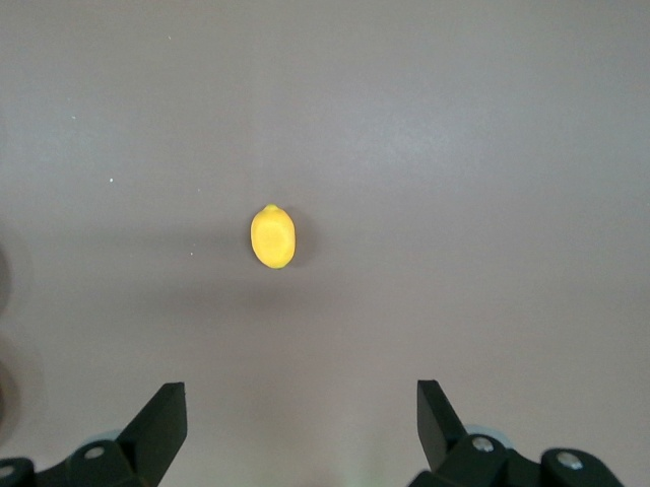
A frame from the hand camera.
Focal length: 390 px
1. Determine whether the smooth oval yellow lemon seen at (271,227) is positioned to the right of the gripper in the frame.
Nope
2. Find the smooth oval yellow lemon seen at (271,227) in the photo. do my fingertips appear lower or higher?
Lower
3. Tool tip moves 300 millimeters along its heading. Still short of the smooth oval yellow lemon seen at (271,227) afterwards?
Yep
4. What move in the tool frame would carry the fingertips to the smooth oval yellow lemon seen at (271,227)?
Left by 62 millimeters, up by 40 millimeters and forward by 383 millimeters
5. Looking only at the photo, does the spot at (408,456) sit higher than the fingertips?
Nope
